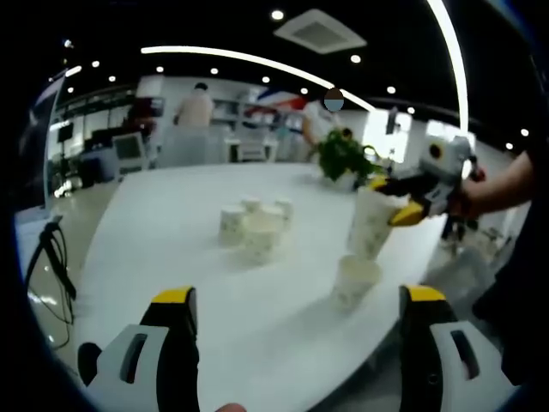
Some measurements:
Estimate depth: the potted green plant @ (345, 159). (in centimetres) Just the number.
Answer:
82.9
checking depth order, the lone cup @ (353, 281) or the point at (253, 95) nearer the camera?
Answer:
lone cup @ (353, 281)
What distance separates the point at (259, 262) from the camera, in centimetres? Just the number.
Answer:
35.8
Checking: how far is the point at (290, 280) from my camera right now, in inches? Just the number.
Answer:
12.9
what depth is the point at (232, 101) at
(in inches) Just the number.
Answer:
168.2
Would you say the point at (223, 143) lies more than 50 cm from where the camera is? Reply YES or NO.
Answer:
YES
